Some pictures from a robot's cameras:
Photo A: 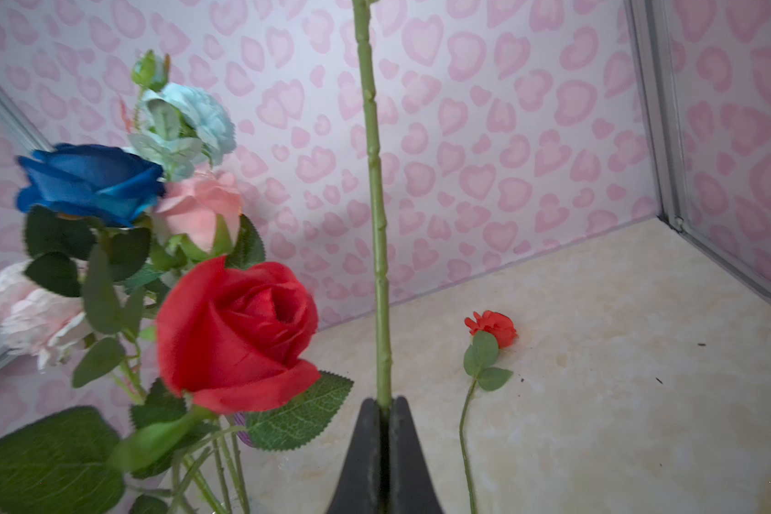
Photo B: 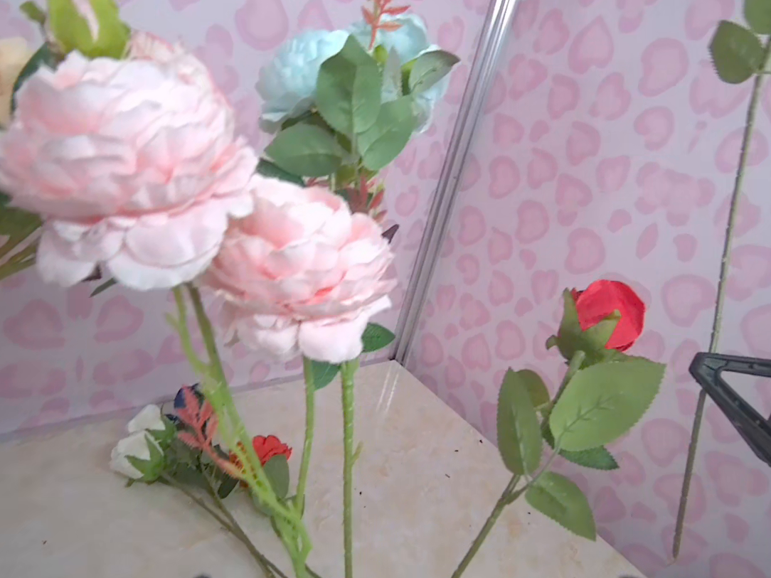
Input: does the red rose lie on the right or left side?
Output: right
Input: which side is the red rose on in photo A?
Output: left
